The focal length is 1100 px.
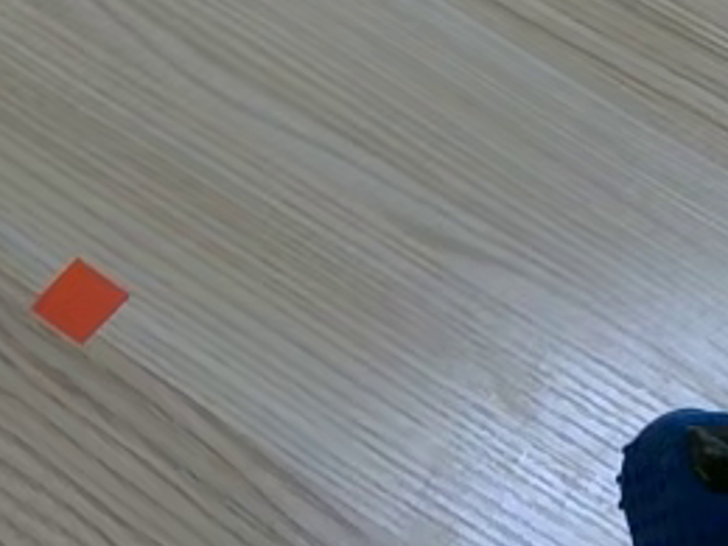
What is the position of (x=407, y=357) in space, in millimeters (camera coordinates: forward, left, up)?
(306, -12, -24)

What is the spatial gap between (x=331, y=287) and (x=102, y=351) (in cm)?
6.7

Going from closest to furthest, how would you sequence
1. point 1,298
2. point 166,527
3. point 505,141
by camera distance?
point 166,527 < point 1,298 < point 505,141

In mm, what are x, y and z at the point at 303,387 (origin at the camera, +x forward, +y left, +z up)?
(298, 17, -31)

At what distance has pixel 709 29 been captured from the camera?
371 mm

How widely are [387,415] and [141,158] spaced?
10.5cm

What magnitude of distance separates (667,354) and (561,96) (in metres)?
0.088

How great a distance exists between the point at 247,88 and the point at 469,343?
0.103 m

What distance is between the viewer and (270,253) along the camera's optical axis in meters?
0.316

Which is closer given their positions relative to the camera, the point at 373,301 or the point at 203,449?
the point at 203,449

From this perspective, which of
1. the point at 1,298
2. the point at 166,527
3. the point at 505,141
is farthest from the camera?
the point at 505,141

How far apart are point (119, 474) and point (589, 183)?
0.163m

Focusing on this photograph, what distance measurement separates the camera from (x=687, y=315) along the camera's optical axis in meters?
0.323

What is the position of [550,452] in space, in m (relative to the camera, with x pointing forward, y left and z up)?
(0.298, -0.050, -0.049)

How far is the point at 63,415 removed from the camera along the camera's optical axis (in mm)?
286

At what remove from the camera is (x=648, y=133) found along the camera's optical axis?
0.350 m

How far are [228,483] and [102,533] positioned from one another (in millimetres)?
35

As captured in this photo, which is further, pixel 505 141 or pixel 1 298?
pixel 505 141

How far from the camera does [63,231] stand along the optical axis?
0.310 meters

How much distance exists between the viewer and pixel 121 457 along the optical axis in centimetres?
28.2

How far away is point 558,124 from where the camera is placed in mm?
348

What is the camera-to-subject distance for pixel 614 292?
0.323 m

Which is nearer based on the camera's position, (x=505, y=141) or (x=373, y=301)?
(x=373, y=301)
